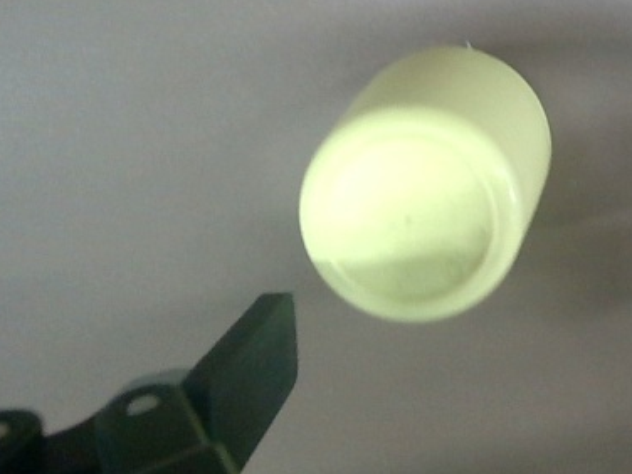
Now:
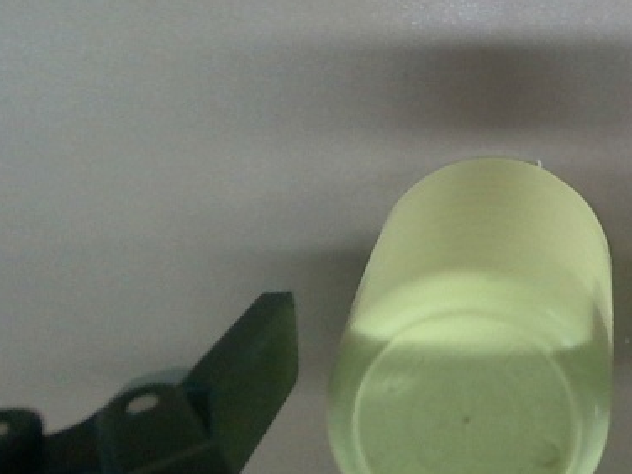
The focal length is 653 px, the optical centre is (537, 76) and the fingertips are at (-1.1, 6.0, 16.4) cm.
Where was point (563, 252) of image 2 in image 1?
[490, 100]
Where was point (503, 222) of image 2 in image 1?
[437, 82]
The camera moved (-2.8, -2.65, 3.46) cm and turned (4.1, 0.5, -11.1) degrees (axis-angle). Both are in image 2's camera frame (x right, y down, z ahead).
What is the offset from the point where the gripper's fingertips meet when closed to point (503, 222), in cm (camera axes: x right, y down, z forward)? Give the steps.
In image 1: (437, 82)
Lens distortion: small
Corrected for the turn = (437, 82) rotated by (-4.1, -0.5, 11.1) degrees = (427, 109)
Parallax in y = 109 − 222 = -113 px
Pixels from centre = 109 − 76 = 33 px
Depth = (focal length × move down − pixels from centre × move ahead) / parallax = (653 × (-2.65) − 33 × 3.46) / (-113) = (-1730.45 − 114.18) / (-113) = -1844.63 / (-113) = 16.3 cm
Right of the camera = (x − centre x) × depth / focal length = (503 − 537) × 16.3 / 653 = -0.8 cm
Down from the camera = (y − centre y) × depth / focal length = (222 − 76) × 16.3 / 653 = 3.6 cm
From the fingertips = (right, down, depth) − fingertips = (-0.8, 3.6, 16.3) − (-1.1, 6.0, 16.4) = (0.3, -2.4, -0.1) cm
If I closed now, would that point be between the fingertips? no
